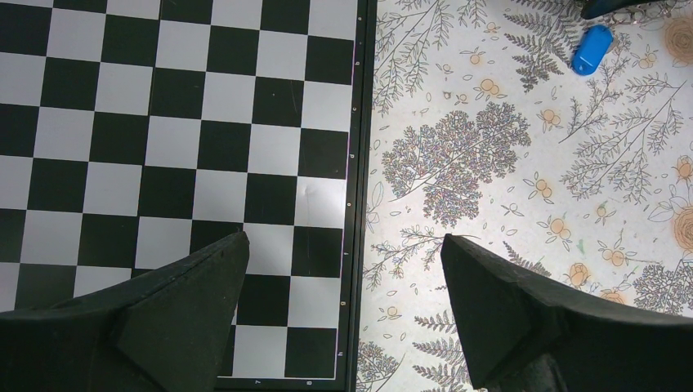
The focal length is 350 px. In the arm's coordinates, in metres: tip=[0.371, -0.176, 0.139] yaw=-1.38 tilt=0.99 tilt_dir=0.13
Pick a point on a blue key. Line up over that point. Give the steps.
Blue key: at (597, 38)
Spot straight below the gripper: (331, 242)
Offset right in the picture ≈ 0.229 m
Offset up in the picture ≈ 0.174 m
Picture right, in the arm's axes = (cos(yaw), sin(yaw)) = (cos(-1.38), sin(-1.38)) = (0.190, -0.982)
Picture up, in the arm's axes = (-sin(yaw), cos(yaw)) = (0.982, 0.190)
Move = offset right * picture right + offset up * picture up = 0.229 * (0.190, -0.982) + 0.174 * (0.982, 0.190) = (0.214, -0.192) m
Target = tip + move = (0.371, -0.176) + (0.214, -0.192) = (0.585, -0.368) m
Length of the move = sqrt(0.214^2 + (-0.192)^2) = 0.288 m
Lined up before the move (within 0.02 m)? 0.288 >= 0.02, so no
